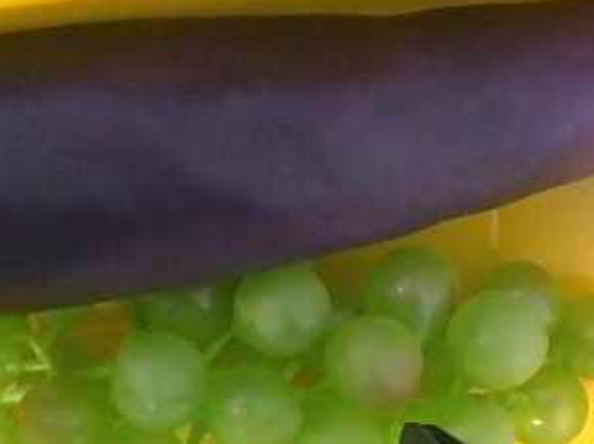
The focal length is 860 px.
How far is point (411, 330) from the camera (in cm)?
16.0
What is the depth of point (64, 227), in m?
0.132
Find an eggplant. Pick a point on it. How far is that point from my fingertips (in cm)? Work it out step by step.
Where the fingertips would meet: pixel (181, 439), depth ≈ 14.9 cm
Eggplant: pixel (91, 162), depth ≈ 13.0 cm
Ahead = object depth - fingertip depth = 13.0 - 14.9 = -1.9 cm
Right of the fingertips ≈ -1.3 cm
Down from the fingertips ≈ -4.4 cm
Distance = √(ahead² + right² + down²) = √((-1.9)² + (-1.3)² + (-4.4)²) = 5.0 cm
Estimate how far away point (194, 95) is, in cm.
13.3
